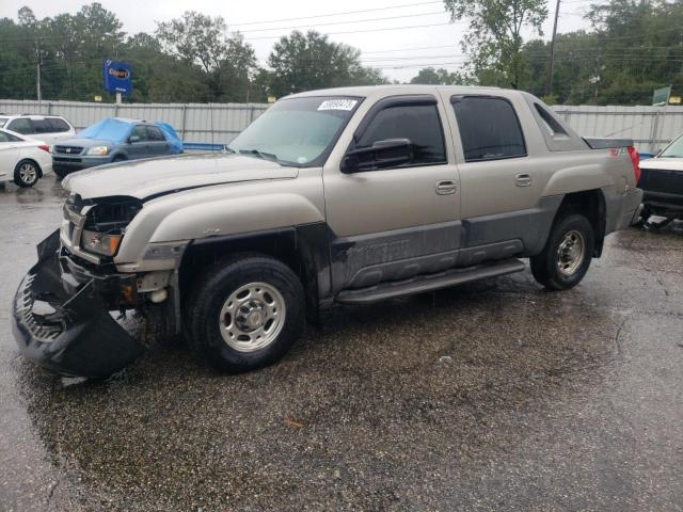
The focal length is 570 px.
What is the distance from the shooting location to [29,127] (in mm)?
17359

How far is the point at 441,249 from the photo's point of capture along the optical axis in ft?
15.3

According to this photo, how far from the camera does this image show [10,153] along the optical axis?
1378 cm

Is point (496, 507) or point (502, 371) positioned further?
point (502, 371)

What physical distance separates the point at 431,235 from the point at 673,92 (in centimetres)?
6381

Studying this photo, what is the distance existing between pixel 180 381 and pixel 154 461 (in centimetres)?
90

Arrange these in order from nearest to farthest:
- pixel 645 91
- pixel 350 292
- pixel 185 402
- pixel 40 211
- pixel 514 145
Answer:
pixel 185 402 < pixel 350 292 < pixel 514 145 < pixel 40 211 < pixel 645 91

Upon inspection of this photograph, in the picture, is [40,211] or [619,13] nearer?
[40,211]

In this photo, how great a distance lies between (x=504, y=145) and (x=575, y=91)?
2765 inches

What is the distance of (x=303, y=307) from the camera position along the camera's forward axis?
4.02 meters

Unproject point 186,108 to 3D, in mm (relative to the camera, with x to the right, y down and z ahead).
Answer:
(-6763, -6438, 24766)

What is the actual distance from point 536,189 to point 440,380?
2.29 meters

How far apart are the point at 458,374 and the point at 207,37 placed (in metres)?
76.1

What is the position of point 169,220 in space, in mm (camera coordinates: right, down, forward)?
(-1022, -212, 3373)

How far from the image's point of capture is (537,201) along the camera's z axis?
526 centimetres

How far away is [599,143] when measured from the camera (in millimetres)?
6191

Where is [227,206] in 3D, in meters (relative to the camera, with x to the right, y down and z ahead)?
(-0.71, -0.31, 3.56)

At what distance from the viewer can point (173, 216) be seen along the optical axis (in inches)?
133

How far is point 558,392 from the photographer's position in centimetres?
371

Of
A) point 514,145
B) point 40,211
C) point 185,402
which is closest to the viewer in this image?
point 185,402

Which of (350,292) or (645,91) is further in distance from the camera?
(645,91)

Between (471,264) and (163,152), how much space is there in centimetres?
1278

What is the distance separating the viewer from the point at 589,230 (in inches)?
231
